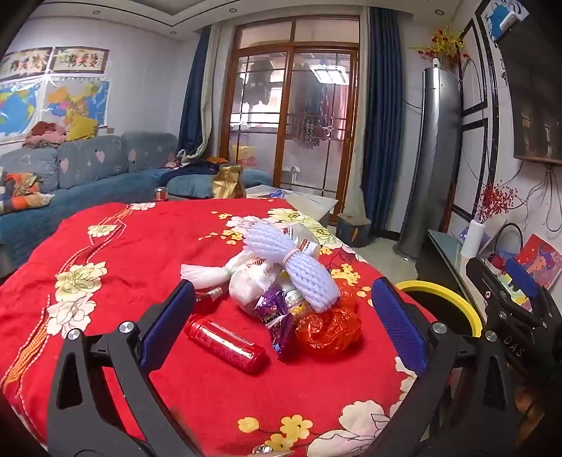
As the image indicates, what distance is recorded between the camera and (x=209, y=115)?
2.430 m

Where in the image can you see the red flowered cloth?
(123,316)

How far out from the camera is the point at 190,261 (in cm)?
36.7

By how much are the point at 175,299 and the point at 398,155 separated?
2216 mm

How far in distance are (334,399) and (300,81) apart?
281.8cm

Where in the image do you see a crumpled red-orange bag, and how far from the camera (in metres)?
(329, 327), 0.215 metres

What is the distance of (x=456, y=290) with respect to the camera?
0.645 meters

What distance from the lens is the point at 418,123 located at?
66.50 inches

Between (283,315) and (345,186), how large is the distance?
224.1 cm

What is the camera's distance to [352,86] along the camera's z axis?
196.0 centimetres

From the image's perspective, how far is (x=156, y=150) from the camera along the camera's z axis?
2458 millimetres

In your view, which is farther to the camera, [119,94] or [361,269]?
[119,94]

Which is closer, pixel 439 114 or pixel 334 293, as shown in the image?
pixel 334 293

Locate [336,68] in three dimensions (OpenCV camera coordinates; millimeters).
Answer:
(657, -1831, 2010)

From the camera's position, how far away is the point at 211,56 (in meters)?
2.163

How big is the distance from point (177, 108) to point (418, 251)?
3.648m

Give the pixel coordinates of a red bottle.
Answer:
(224, 341)

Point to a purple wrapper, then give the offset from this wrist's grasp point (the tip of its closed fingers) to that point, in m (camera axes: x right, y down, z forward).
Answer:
[276, 316], offset (-0.004, 0.068, 0.094)

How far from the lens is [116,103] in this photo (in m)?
1.895

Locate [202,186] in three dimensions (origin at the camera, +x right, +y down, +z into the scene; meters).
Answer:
(-0.680, -0.325, 1.782)

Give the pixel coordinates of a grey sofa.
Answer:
(87, 168)

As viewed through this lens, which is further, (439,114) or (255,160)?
(255,160)

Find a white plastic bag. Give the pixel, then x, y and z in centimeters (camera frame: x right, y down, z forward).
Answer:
(245,278), at (-4.4, 6.7, 26.0)
